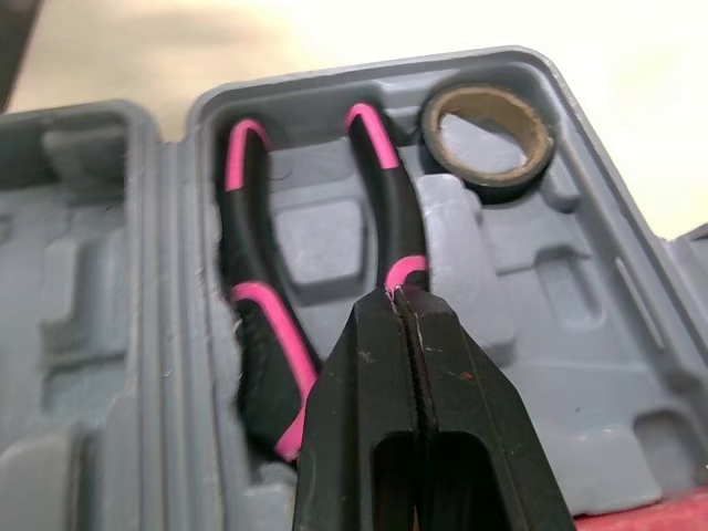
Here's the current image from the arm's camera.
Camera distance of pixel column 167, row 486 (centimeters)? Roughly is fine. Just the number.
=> 9
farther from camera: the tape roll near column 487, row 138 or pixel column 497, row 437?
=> tape roll near column 487, row 138
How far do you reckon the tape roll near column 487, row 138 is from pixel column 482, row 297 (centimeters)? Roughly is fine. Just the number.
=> 5
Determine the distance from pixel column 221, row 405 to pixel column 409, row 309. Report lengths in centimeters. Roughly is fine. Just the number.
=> 5
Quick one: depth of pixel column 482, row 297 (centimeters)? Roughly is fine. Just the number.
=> 11
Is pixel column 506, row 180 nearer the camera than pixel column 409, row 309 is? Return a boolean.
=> False
